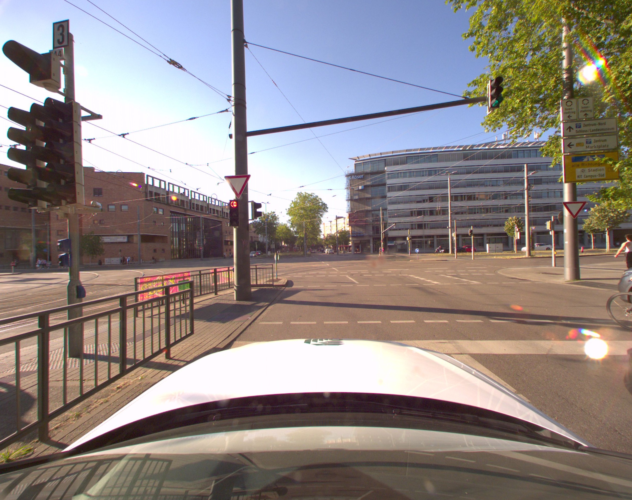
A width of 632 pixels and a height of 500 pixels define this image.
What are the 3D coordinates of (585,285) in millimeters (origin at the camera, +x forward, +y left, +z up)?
(9024, -10127, -1388)

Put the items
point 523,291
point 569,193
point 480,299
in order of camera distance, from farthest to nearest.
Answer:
point 569,193, point 523,291, point 480,299

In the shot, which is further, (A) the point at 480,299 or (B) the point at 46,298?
(B) the point at 46,298

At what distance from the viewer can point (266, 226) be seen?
6207 centimetres

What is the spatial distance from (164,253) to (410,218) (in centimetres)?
6189

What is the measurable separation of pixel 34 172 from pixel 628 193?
19.7 metres

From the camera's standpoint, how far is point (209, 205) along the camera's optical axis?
77.7 meters

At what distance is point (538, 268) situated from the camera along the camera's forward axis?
15.0 meters

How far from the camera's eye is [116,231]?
5238 centimetres

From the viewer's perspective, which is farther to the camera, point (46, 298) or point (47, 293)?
point (47, 293)

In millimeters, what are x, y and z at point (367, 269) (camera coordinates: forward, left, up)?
(17387, -3470, -1535)

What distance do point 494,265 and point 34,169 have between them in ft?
75.0

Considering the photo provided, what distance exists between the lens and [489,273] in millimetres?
13719

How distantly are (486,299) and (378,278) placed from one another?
17.9 feet

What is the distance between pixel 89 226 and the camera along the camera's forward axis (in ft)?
169

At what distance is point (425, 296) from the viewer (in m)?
7.47

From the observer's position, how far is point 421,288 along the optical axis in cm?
900

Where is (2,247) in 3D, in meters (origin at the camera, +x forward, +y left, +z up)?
(51.21, 68.86, 0.25)

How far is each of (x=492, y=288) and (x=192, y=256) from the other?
7102 centimetres

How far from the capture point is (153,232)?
184 feet

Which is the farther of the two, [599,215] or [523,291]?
[599,215]

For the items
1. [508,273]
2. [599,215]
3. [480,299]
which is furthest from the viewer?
[599,215]

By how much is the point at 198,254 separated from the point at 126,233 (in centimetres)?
1795
